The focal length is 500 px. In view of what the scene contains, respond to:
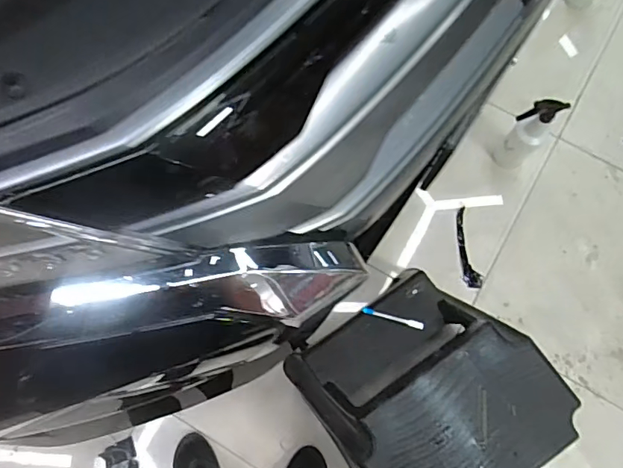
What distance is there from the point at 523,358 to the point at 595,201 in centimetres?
71.0

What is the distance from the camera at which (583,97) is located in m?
1.519

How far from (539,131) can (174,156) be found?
1.085 metres

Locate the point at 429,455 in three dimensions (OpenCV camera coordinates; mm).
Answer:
(207, 394, 882)

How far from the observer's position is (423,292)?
1.144m

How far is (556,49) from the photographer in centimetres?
154.9

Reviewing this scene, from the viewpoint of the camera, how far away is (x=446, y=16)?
0.451 meters

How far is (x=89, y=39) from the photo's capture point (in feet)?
1.081

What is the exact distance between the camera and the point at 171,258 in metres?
0.397

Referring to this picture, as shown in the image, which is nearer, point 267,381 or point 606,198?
point 267,381

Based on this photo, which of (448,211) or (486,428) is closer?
(486,428)

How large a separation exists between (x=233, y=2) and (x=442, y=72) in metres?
0.235

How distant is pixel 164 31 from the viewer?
1.100ft

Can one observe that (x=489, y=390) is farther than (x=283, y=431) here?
No

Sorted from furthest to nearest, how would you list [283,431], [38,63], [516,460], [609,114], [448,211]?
[609,114], [448,211], [283,431], [516,460], [38,63]

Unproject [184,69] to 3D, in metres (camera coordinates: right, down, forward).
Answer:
(-0.086, -0.111, 0.336)

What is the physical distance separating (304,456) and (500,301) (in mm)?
652

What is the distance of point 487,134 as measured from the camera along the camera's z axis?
4.597 ft

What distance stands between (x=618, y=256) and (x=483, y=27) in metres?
1.136

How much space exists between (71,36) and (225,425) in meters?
1.082

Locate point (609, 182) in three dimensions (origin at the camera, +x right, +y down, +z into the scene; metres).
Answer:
(0.819, -0.139, 1.426)

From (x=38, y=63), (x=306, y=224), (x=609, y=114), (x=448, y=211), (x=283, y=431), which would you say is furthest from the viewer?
(x=609, y=114)

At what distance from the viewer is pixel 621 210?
141.7cm
